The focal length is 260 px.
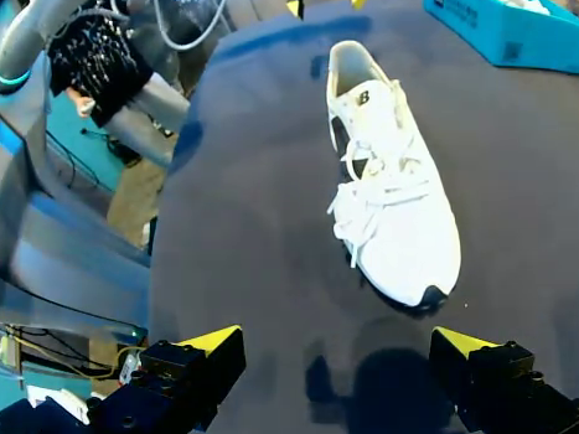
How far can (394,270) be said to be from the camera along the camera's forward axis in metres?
0.195

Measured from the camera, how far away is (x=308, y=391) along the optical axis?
21.3 centimetres

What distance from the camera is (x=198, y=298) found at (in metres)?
0.305

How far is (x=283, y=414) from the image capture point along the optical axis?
20.9 centimetres

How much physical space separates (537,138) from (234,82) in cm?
59.0

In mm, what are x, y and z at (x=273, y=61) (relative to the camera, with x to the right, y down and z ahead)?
(-52, -356, 524)

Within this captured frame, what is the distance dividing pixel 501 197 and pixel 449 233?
119mm

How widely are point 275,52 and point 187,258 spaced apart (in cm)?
50.5

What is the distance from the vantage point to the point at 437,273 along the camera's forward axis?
180mm

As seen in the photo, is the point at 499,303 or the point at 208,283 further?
the point at 208,283

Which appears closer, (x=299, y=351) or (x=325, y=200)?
(x=299, y=351)

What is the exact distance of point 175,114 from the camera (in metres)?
1.207

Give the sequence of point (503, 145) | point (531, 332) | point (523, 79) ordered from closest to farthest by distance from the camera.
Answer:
point (531, 332) < point (503, 145) < point (523, 79)

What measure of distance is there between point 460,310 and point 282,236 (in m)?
0.208

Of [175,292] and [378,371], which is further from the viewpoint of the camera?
[175,292]

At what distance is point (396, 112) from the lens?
223 mm

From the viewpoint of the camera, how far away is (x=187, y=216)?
377 millimetres

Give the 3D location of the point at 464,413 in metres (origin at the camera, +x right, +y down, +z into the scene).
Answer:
(0.056, 0.067, 0.054)

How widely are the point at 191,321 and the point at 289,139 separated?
282mm

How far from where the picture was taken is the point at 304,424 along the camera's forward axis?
0.648 ft

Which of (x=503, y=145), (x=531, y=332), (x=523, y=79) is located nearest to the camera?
(x=531, y=332)

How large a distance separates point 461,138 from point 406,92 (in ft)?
0.403

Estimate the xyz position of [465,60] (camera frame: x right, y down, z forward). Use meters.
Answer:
(0.311, -0.311, 0.345)
